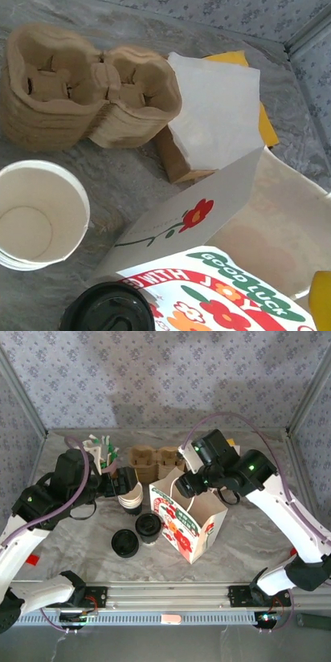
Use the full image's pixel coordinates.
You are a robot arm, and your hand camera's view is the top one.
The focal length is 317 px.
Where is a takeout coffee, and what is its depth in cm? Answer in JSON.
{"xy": [108, 327], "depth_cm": 28.5}
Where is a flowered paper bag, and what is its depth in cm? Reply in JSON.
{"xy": [247, 301], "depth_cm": 22.5}
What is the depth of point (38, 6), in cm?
53.4
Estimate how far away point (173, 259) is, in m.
0.238
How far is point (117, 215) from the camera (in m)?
0.460
